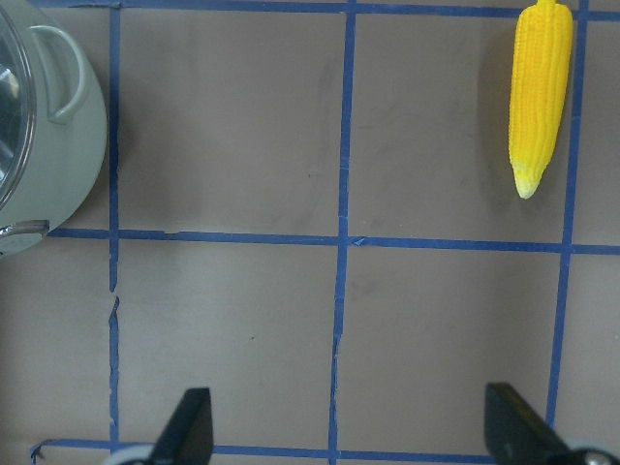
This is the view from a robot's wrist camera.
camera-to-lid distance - 33.6 centimeters
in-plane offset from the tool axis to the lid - 23.3 centimeters to the left and 14.4 centimeters up
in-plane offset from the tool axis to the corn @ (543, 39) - 20.1 centimeters to the right and 21.1 centimeters up
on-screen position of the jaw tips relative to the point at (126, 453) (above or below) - above
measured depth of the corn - 41.6 centimeters
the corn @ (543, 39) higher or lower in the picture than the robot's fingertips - higher
